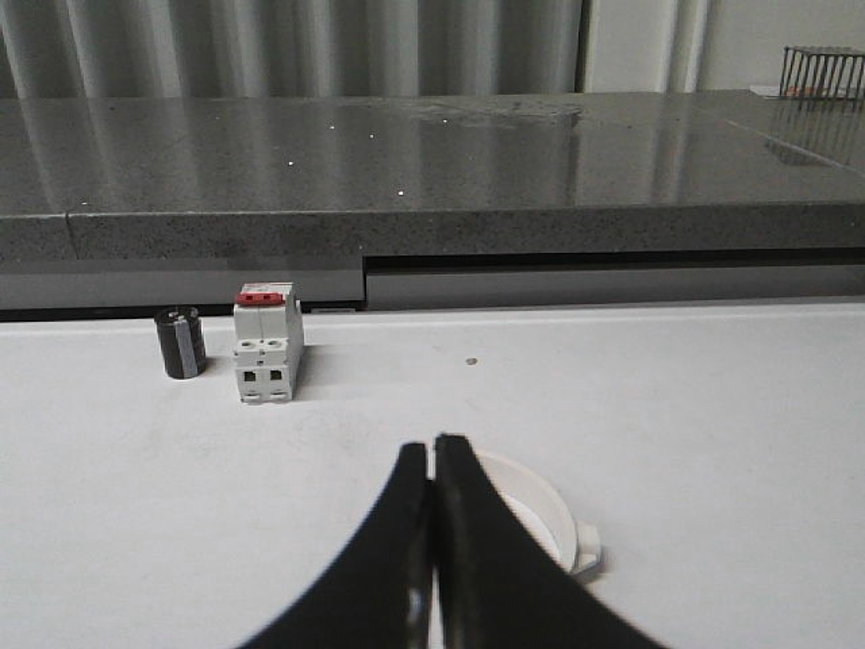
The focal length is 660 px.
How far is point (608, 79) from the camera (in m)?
1.12
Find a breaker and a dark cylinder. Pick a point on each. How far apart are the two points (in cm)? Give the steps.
Breaker: at (268, 325), depth ≈ 45.3 cm
Dark cylinder: at (179, 325), depth ≈ 47.5 cm
Difference across the image ≈ 6.8 cm
Depth difference = 47.5 - 45.3 = 2.2 cm
Straight-line distance = √(difference across the image² + depth difference²) = √(6.8² + 2.2²) = 7.1 cm
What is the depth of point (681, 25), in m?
1.09
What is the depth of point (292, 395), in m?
0.47
